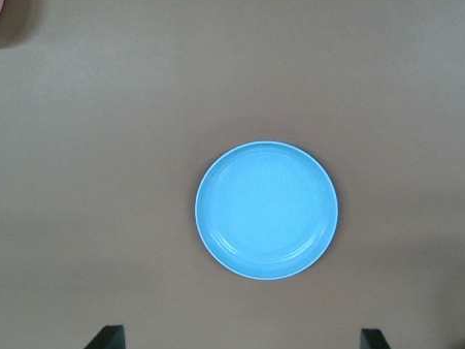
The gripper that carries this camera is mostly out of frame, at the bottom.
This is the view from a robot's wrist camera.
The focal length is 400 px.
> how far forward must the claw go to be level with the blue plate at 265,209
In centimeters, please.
About 41.0cm along the axis.
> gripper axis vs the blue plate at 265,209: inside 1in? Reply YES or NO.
YES
